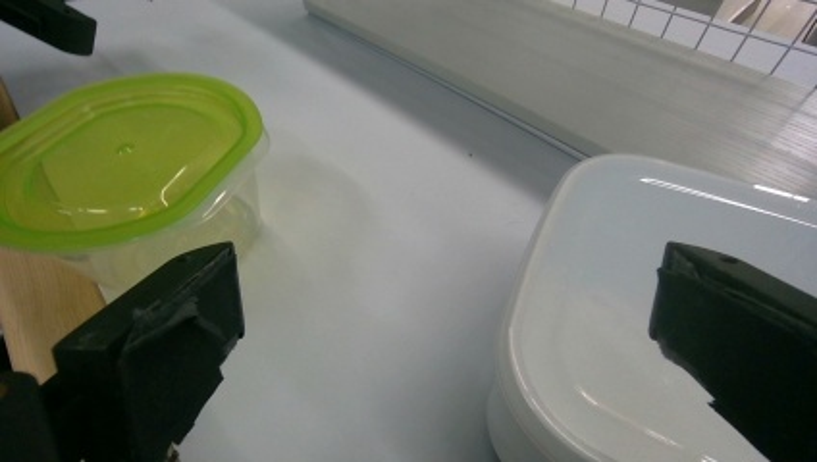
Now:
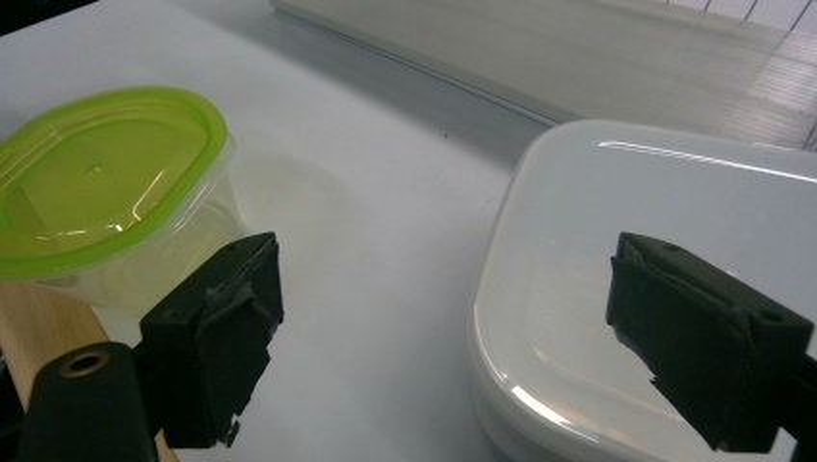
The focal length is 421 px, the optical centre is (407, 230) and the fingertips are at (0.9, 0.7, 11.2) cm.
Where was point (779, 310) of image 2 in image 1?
out of view
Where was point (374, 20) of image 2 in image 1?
[408, 34]
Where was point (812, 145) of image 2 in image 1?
out of view
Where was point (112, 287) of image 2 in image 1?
[123, 270]
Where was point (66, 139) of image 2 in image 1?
[99, 116]
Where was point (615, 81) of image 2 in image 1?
[643, 120]
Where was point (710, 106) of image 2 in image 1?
[735, 154]
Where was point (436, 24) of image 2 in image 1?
[468, 44]
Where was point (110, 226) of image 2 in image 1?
[133, 209]
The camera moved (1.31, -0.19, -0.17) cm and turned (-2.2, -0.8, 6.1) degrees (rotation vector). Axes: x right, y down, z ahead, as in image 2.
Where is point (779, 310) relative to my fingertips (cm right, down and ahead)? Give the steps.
In image 1: out of view, so can't triangulate
Estimated depth ≈ 6.4 cm
Right of the camera = (x - centre x) * depth / focal length = (779 - 407) * 6.4 / 421 = 5.7 cm
Down from the camera = (y - centre y) * depth / focal length = (310 - 230) * 6.4 / 421 = 1.2 cm
From the fingertips = (right, down, depth) - fingertips = (5.7, 1.2, 6.4) - (0.9, 0.7, 11.2) = (4.8, 0.5, -4.8) cm
Is that point where the fingertips would close? maybe
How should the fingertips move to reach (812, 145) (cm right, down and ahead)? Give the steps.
In image 1: out of view, so can't triangulate
Estimated depth ≈ 20.4 cm
Right of the camera ≈ 19.8 cm
Down from the camera ≈ -4.2 cm
From the fingertips = (right, down, depth) - fingertips = (19.8, -4.2, 20.4) - (0.9, 0.7, 11.2) = (18.9, -4.9, 9.2) cm
Is that point where the fingertips would close? no
